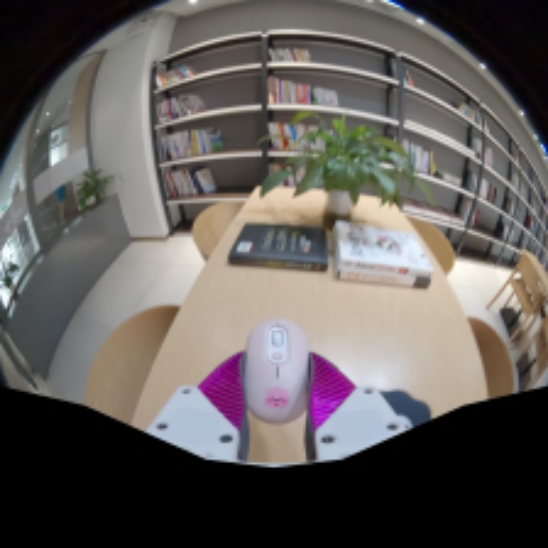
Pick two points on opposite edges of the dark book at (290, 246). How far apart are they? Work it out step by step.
Actual size ≈ 24.0 cm
Endpoints: (237, 243), (327, 249)
Size in pixels = √((327 − 237)² + (249 − 243)²) = 90 px
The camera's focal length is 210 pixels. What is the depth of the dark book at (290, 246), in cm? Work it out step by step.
Depth = focal length × actual size ÷ size in pixels = 210 × 24.0 ÷ 90 = 56.0 cm
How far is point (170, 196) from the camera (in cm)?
205.2
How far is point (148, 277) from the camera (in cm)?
170.4
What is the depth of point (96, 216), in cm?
156.8
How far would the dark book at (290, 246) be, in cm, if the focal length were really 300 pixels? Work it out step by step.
Depth = focal length × actual size ÷ size in pixels = 300 × 24.0 ÷ 90 = 80.0 cm
